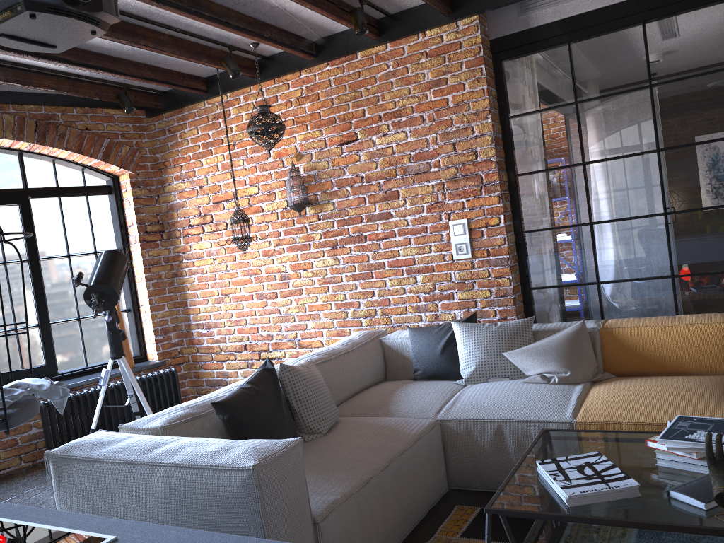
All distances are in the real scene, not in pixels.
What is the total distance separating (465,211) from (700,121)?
1.43 meters

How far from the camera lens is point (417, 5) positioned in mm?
4025

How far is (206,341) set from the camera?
5.30 metres

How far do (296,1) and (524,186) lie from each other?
1.81 meters

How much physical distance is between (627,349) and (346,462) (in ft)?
5.59

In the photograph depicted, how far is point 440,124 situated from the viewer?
4094mm

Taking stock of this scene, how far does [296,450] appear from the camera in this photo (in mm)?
2043

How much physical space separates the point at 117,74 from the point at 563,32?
2892 mm

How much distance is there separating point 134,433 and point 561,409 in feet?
6.15

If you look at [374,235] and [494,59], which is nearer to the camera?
[494,59]

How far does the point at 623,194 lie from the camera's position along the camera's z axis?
12.4 ft

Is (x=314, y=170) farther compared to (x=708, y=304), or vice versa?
(x=314, y=170)

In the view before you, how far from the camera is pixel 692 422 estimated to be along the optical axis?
7.00 ft

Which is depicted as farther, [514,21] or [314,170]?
[314,170]

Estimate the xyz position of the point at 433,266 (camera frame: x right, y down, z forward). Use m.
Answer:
(0.48, -0.06, 4.23)

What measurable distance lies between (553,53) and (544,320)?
5.55 ft

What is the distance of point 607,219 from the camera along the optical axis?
3856 mm

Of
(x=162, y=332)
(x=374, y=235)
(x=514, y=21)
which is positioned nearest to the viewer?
(x=514, y=21)

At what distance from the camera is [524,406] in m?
2.98

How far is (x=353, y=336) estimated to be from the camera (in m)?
4.12

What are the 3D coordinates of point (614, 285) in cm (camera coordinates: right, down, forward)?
(156, 6, 388)

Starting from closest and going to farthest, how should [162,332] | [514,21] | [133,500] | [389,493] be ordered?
[133,500] < [389,493] < [514,21] < [162,332]

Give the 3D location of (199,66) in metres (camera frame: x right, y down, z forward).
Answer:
(-1.20, -1.55, 4.63)
